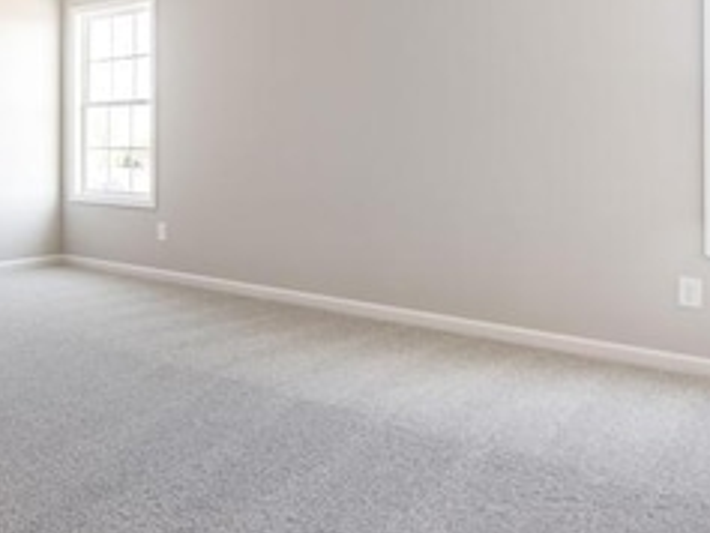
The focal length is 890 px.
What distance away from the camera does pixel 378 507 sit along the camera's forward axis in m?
2.92

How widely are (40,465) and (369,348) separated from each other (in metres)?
2.08

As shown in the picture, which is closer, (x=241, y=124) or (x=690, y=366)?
(x=690, y=366)

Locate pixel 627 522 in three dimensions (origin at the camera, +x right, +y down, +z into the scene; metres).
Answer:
(0.76, 0.73, 3.00)

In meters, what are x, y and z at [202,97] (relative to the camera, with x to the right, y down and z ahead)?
(-1.05, -1.17, 6.00)

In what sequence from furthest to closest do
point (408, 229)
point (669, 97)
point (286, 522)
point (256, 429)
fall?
point (408, 229) → point (669, 97) → point (256, 429) → point (286, 522)

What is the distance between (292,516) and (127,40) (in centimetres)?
469

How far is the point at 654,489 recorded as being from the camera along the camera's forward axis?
10.7ft

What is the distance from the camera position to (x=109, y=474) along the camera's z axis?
2.97 meters

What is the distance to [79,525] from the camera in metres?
2.62

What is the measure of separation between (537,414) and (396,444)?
2.31 ft

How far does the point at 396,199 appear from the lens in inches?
207

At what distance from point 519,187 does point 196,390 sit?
80.8 inches

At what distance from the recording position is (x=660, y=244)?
15.0ft

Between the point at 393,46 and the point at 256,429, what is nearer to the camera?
the point at 256,429

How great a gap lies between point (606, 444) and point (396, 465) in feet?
2.69

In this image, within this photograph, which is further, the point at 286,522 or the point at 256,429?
the point at 256,429

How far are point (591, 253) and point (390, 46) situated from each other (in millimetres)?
1551

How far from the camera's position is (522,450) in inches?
137

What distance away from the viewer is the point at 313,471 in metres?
3.14

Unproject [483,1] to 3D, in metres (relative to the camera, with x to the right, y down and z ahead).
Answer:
(0.67, -1.42, 4.83)

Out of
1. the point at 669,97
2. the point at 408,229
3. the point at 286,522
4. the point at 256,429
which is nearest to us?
the point at 286,522

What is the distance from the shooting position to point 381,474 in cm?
316
